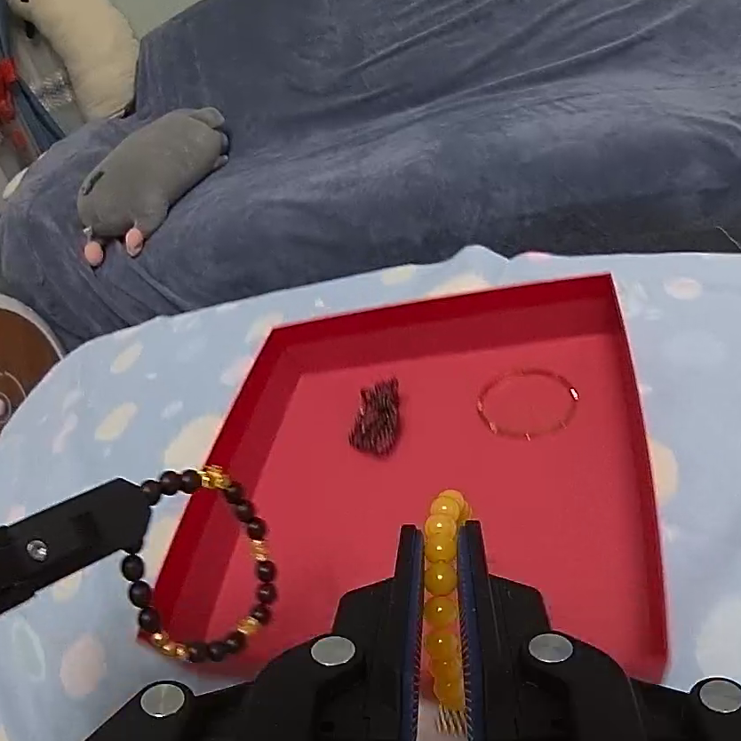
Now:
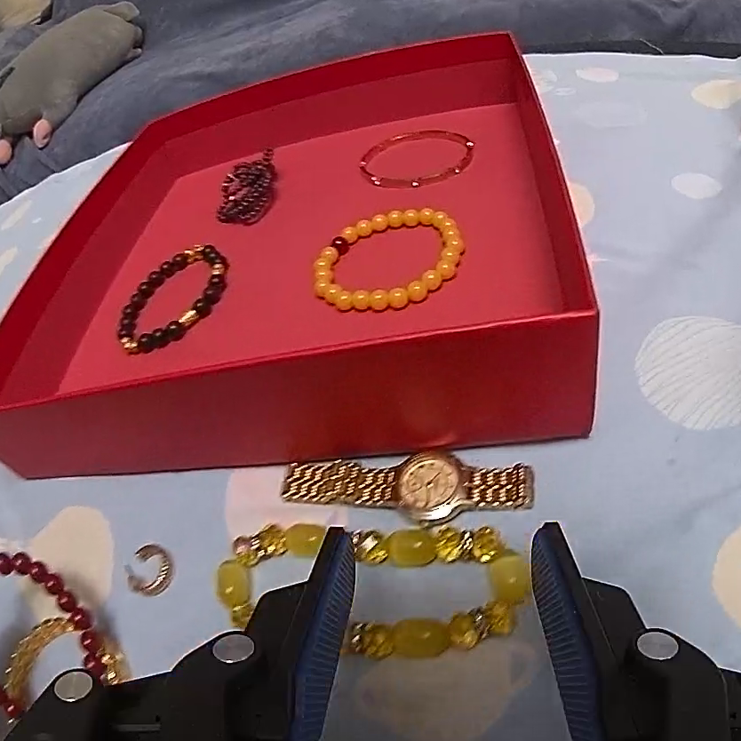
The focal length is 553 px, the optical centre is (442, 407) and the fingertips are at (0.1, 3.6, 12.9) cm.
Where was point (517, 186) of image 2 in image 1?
[613, 449]
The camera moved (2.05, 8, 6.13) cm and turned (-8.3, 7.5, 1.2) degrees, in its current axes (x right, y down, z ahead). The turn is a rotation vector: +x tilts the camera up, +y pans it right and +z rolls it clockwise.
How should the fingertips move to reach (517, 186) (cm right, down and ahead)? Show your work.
Match in image 1: (613, 449)
Lens distortion: too large to triangulate
Depth by eye ~ 23.8 cm
Right of the camera ~ 3.5 cm
Down from the camera ~ -10.2 cm
Offset = (right, down, depth) - fingertips = (3.5, -10.2, 23.8) - (0.1, 3.6, 12.9) = (3.4, -13.8, 10.9) cm
Would the fingertips close on that exact spot? no
